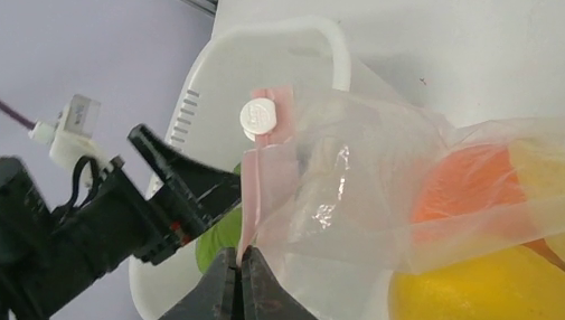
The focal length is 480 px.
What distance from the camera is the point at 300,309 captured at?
0.094 meters

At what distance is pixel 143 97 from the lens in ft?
2.778

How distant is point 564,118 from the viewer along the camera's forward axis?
1.254ft

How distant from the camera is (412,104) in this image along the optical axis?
49.9cm

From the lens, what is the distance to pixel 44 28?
2.484ft

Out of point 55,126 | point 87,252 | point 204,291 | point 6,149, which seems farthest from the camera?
point 6,149

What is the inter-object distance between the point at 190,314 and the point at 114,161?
33.2 cm

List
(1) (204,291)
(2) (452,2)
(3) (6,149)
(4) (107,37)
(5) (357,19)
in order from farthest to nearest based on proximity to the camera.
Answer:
(4) (107,37) → (3) (6,149) → (5) (357,19) → (2) (452,2) → (1) (204,291)

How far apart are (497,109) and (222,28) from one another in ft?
1.862

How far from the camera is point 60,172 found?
745 mm

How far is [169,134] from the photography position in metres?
0.583

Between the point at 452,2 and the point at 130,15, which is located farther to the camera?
the point at 130,15

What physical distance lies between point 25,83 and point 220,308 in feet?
2.497

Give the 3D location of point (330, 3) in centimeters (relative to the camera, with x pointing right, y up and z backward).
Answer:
(6.0, 20.3, -65.3)

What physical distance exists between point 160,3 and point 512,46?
2.129ft

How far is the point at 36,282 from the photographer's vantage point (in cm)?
32.5

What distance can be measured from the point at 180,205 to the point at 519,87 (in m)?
0.295

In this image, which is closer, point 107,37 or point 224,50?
point 224,50

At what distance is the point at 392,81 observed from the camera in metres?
0.529

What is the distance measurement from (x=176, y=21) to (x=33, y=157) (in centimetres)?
36.4

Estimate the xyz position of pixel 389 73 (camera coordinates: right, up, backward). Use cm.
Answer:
(11.2, 9.2, -53.5)

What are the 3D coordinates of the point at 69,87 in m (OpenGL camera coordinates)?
(-0.349, 0.118, -0.771)

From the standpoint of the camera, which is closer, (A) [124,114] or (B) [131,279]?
(B) [131,279]
